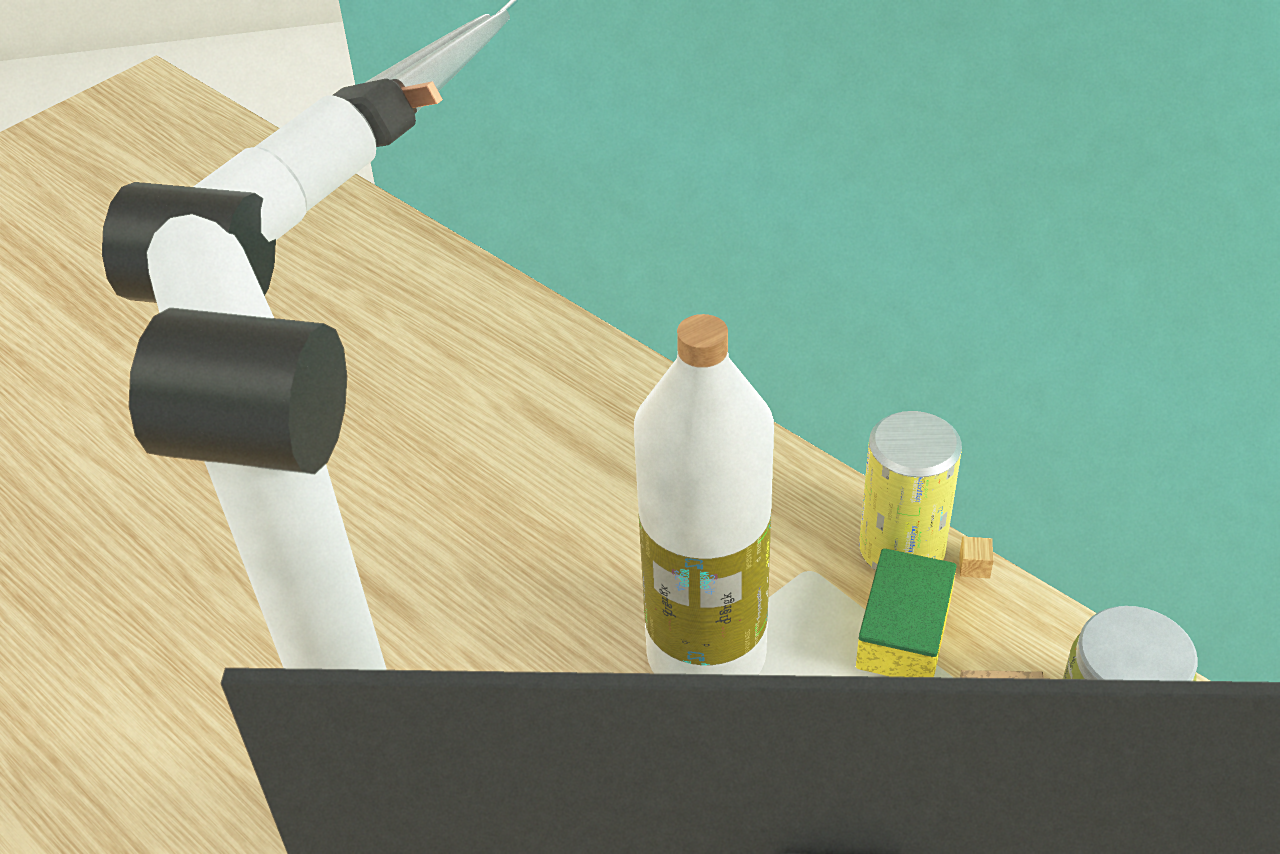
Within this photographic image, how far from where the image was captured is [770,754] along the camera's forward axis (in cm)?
64.1

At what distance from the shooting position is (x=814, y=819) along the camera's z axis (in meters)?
0.676

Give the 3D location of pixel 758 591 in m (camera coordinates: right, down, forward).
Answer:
(0.080, 0.111, 1.033)

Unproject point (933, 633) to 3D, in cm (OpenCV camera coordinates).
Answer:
(20.7, 14.5, 107.5)

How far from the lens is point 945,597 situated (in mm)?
1097

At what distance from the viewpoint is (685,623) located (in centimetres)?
103.4

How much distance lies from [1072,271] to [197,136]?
3.002 feet

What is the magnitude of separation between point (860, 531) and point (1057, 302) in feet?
1.088

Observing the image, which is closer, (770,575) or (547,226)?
(770,575)

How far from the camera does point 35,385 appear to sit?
4.447ft

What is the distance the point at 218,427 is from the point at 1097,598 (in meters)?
1.078

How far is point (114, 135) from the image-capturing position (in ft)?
5.357

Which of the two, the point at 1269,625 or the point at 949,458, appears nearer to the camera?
the point at 949,458

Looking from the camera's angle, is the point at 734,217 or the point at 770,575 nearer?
the point at 770,575

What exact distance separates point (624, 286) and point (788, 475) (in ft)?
2.073

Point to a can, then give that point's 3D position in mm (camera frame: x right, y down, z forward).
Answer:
(909, 486), at (191, 42, 1085)

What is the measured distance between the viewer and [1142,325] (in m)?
1.301

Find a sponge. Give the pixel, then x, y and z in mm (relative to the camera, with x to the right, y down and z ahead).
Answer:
[905,615], at (189, 134, 1087)

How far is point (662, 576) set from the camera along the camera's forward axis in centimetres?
101.2
